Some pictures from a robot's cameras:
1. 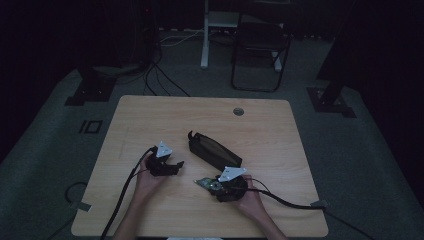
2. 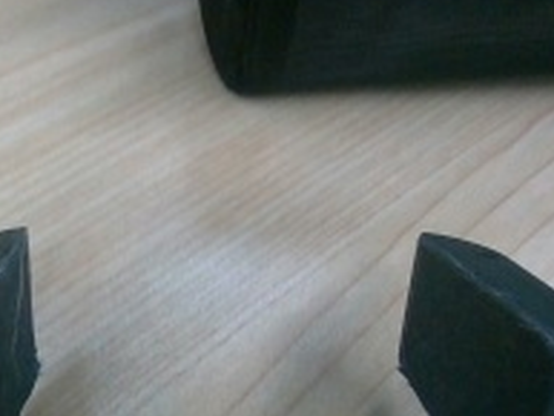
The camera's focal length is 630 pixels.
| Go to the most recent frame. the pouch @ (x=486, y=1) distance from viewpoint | 14.2cm |
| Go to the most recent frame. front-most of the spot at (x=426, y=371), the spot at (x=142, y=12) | the spot at (x=426, y=371) |
